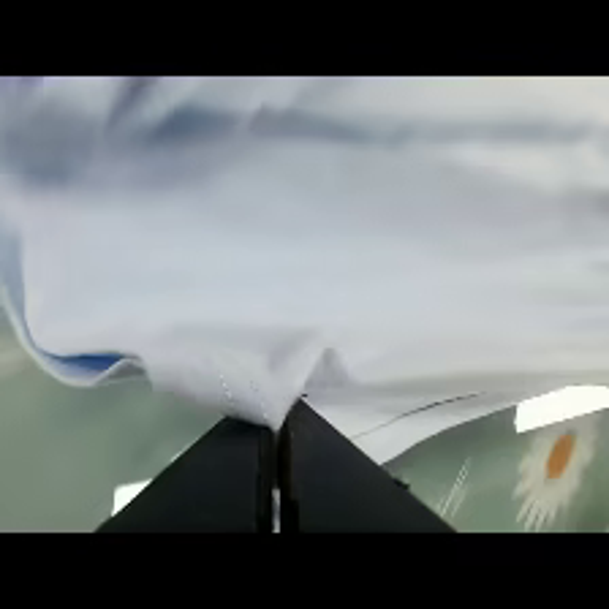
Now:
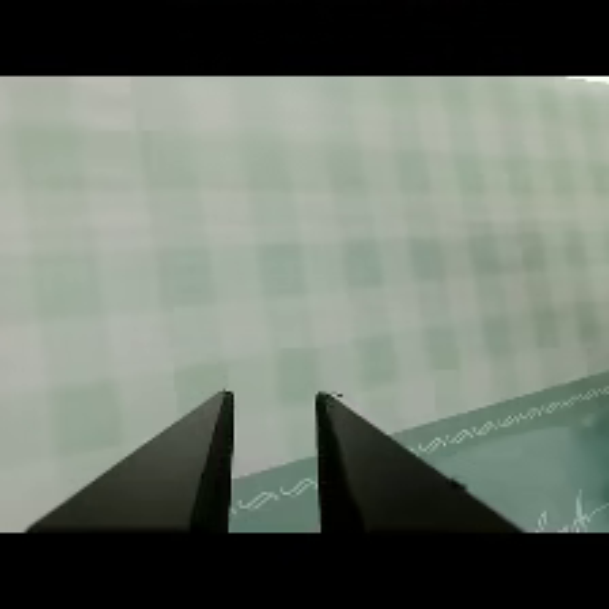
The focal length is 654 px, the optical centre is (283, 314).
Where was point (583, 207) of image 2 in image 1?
out of view
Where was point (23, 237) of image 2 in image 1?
out of view
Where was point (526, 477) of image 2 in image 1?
out of view
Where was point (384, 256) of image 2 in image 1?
out of view
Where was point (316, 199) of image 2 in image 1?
out of view
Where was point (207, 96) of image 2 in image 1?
out of view
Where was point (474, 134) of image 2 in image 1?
out of view
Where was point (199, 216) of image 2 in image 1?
out of view
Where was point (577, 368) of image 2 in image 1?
out of view
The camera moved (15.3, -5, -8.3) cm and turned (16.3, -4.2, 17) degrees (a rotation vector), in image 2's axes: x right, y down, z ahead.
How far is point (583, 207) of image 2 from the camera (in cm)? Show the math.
Match in image 1: out of view, so can't triangulate
Depth ≈ 71.4 cm
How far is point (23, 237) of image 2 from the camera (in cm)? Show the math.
Match in image 1: out of view, so can't triangulate
Depth ≈ 37.4 cm
